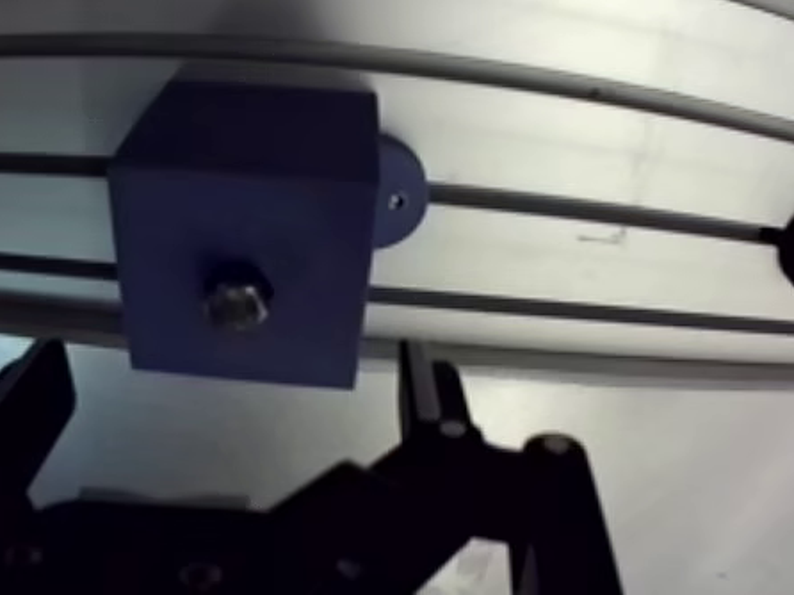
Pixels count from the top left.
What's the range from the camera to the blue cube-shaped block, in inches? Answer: 7.2 in
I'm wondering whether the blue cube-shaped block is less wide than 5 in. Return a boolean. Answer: true
